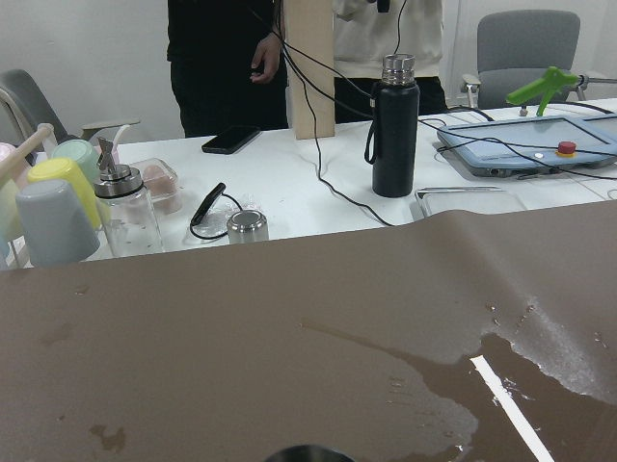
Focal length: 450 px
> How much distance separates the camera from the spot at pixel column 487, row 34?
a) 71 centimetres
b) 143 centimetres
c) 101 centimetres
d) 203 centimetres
d)
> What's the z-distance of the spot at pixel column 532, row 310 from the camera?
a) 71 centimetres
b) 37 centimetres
b)
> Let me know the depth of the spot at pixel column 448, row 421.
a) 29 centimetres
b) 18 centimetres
a)
